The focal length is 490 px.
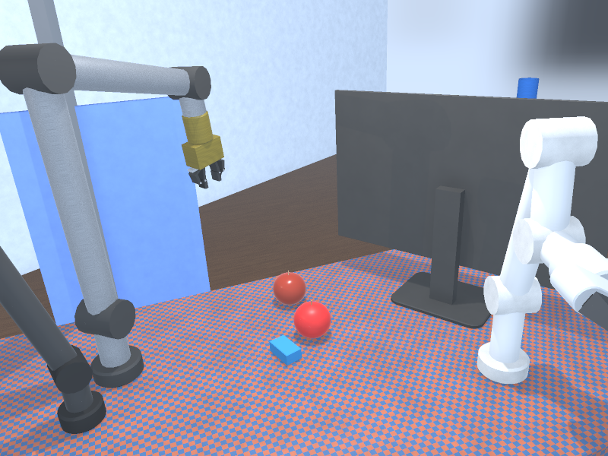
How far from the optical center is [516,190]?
38.04 inches

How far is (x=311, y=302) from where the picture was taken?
3.361ft

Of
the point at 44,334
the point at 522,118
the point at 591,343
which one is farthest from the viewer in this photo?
the point at 591,343

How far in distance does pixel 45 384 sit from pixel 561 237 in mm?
943

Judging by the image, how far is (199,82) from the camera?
3.540 ft

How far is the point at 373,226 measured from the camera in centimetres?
121.0

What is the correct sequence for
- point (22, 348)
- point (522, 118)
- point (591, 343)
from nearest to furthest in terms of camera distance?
point (522, 118)
point (591, 343)
point (22, 348)

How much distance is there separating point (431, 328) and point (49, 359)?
0.732m

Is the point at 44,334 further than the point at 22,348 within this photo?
No

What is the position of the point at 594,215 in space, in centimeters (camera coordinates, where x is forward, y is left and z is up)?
(89.5, -53.2, 2.3)

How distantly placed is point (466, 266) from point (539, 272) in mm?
153

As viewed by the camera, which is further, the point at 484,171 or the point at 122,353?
the point at 484,171

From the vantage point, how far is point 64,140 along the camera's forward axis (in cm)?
76.0

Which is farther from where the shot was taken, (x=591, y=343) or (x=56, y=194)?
(x=591, y=343)

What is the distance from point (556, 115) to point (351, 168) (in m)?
0.465

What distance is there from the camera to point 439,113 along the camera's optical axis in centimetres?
101.0

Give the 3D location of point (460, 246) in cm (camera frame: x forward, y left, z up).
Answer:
(107.9, -34.5, -4.1)

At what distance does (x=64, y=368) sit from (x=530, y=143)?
78.2 cm

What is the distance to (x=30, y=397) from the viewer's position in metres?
0.915

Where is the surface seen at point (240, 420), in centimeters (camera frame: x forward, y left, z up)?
(83.5, 10.9, -33.0)

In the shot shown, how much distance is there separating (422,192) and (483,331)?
0.326m

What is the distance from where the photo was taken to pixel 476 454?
748 millimetres

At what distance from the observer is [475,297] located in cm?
114.1
